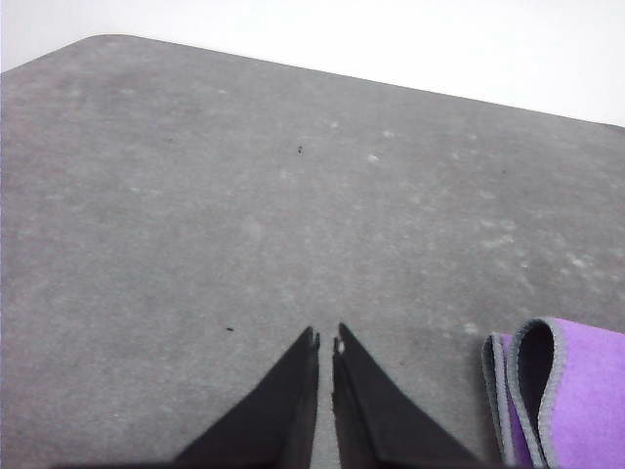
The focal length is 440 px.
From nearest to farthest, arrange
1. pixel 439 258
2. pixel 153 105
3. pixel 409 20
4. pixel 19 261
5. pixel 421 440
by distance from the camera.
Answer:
pixel 421 440
pixel 19 261
pixel 439 258
pixel 153 105
pixel 409 20

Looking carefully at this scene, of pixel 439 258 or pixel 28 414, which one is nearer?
pixel 28 414

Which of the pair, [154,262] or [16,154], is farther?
[16,154]

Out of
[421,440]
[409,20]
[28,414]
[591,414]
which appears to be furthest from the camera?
[409,20]

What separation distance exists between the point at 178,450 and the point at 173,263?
13.0 centimetres

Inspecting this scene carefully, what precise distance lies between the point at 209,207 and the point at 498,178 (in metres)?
0.312

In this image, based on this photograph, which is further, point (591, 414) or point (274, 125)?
point (274, 125)

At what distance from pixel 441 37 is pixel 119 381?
0.640 meters

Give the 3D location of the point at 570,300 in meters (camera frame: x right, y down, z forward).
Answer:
(0.183, 0.050, 0.332)

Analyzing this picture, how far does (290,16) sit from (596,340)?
0.609 meters

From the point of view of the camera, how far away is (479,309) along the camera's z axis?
1.011 ft

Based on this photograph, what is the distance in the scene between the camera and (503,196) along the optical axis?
0.451 metres

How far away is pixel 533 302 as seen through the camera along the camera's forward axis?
323mm

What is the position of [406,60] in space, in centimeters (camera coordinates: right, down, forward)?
(12.6, -26.9, 68.9)

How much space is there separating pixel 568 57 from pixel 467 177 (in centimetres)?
35.3

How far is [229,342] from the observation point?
252mm

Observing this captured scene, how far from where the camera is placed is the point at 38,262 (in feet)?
0.915

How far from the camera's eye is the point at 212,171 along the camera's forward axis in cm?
40.2

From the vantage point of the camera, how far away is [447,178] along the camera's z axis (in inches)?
18.33

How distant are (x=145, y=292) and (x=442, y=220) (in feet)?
0.828

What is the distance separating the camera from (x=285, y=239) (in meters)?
0.337

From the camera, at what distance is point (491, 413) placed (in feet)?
0.785

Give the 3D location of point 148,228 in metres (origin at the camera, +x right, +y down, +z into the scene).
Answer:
(-0.128, -0.004, 0.323)
